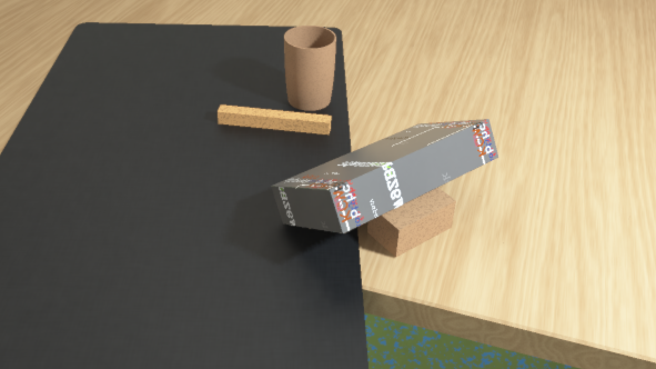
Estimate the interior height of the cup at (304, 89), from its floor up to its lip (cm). 6.7
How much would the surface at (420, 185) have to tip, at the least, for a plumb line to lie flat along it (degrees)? 32
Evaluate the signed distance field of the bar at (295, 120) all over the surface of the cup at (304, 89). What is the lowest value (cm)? 2.4
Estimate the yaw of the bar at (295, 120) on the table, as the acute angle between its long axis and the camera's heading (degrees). 84
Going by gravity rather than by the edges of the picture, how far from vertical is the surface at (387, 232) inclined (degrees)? 0
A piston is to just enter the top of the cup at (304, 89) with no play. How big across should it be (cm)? 4.7
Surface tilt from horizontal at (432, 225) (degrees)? 90
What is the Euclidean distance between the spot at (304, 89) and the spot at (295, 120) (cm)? 3.8
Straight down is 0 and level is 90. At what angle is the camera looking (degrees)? 51
